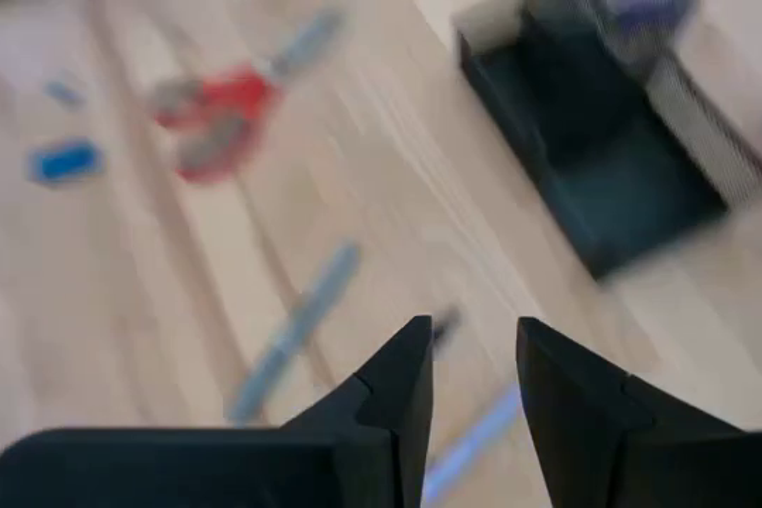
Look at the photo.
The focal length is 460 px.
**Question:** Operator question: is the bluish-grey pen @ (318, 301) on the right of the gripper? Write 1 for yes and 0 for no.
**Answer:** 0

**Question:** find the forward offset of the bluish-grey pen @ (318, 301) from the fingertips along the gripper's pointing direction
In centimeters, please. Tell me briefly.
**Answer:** 17.9 centimetres.

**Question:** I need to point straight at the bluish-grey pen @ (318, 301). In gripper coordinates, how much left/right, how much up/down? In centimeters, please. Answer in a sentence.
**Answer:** It's 8.5 centimetres to the left and 8.0 centimetres down in the gripper's frame.

